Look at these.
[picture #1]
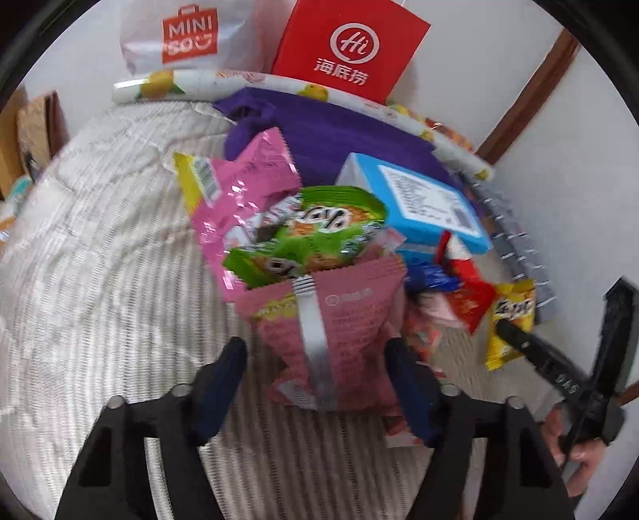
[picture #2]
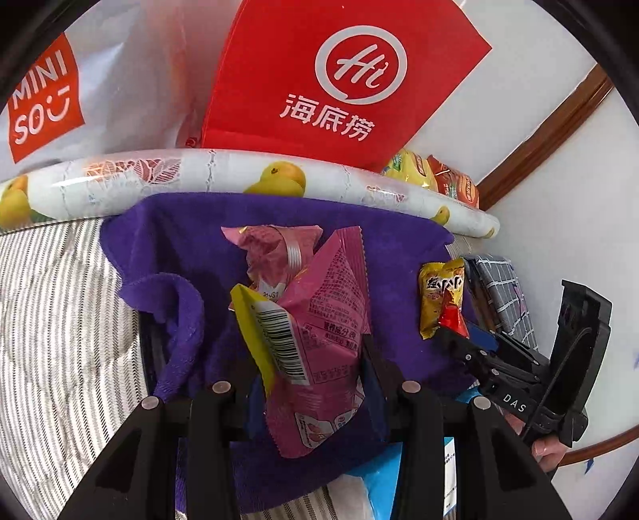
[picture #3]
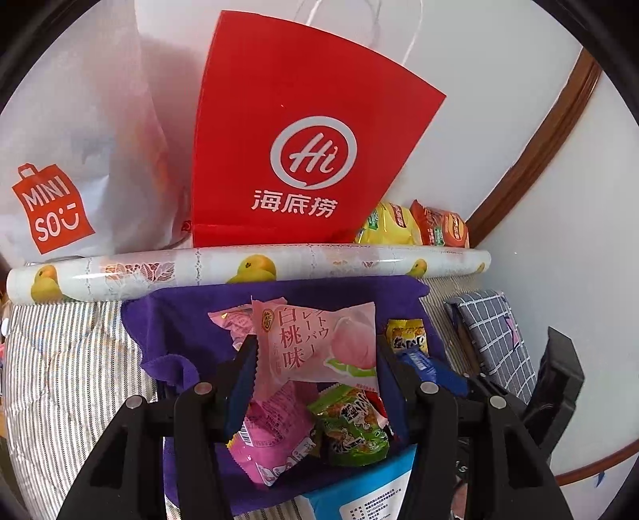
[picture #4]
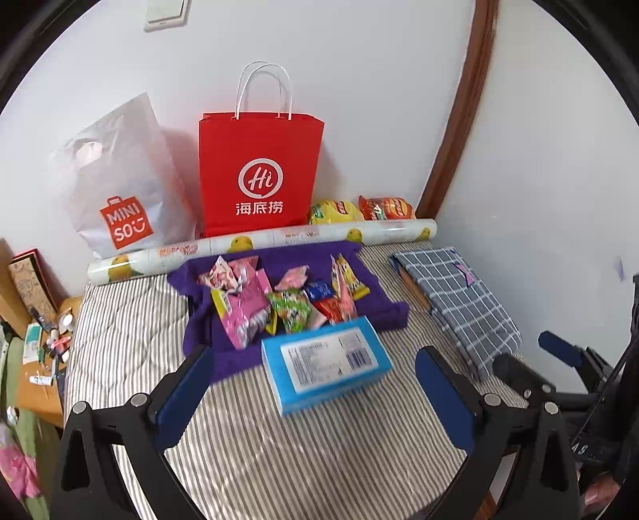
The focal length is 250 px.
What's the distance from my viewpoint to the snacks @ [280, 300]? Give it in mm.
351 mm

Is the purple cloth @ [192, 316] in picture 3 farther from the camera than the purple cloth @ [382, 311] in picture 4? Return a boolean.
False

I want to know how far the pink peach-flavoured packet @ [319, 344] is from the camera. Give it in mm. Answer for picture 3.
110 mm

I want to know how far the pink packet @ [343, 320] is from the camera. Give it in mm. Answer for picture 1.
99 mm

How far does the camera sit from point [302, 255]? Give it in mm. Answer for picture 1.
117 mm

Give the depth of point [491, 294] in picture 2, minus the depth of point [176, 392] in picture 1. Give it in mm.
251 mm

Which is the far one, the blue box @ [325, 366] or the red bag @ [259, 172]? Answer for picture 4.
The red bag

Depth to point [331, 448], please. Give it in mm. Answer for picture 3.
185 mm

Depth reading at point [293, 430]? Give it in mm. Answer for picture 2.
107 mm

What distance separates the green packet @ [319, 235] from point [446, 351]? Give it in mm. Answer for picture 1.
162 mm

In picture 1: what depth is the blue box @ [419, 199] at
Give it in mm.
186 mm

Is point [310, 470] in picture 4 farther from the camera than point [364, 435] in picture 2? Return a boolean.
True

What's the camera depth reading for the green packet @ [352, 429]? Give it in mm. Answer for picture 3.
171 mm

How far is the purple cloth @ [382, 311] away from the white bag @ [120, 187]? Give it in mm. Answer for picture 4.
496 mm

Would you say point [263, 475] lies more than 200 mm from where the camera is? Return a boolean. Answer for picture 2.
False

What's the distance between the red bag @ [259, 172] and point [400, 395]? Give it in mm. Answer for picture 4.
446 mm

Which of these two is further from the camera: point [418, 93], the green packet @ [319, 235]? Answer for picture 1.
Point [418, 93]

